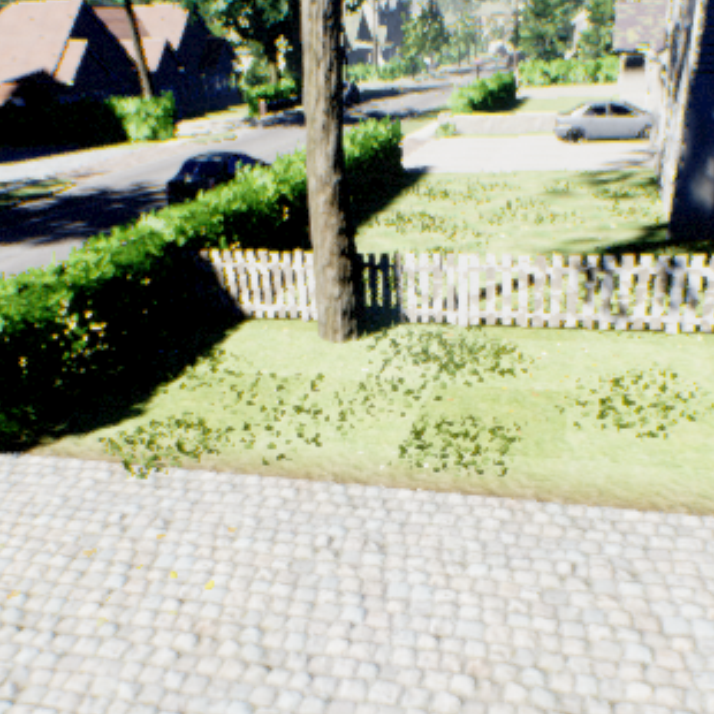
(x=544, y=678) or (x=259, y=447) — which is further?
(x=259, y=447)

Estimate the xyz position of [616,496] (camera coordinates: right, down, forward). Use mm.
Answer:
(2904, 1583, 7954)

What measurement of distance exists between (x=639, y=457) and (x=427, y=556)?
318cm

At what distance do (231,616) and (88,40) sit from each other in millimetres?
55479

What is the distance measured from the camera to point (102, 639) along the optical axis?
6.49 meters

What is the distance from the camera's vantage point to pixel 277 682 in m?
5.80

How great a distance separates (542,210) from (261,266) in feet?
35.4

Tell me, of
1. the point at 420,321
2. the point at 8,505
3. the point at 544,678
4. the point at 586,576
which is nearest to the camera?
the point at 544,678

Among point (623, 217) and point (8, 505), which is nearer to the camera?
point (8, 505)

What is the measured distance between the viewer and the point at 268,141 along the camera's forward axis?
139 ft

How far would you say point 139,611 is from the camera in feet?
22.3

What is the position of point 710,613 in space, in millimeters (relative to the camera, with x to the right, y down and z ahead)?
(3134, 2280, 6111)

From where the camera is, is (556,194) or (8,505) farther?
(556,194)

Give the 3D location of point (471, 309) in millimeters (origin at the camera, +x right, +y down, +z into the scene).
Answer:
(2042, -741, 13170)

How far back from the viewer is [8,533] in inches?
325

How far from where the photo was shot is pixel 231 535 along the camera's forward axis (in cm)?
785

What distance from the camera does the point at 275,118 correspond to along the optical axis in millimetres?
54756

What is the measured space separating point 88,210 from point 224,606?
22613mm

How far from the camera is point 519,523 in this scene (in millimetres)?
7613

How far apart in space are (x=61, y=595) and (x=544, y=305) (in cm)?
1012

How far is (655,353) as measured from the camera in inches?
457

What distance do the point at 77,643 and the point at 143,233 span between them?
8986 mm

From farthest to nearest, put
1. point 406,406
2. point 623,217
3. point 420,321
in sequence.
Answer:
point 623,217
point 420,321
point 406,406
